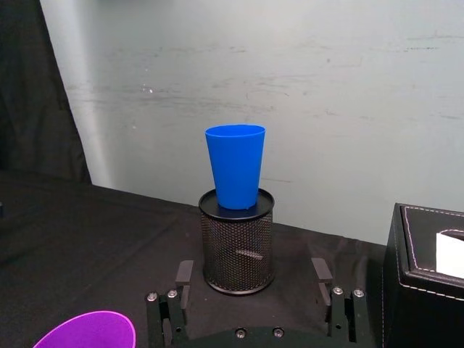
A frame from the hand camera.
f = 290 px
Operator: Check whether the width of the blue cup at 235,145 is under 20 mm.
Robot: no
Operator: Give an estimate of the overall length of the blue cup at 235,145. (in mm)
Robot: 95 mm
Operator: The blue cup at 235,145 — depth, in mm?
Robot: 270 mm
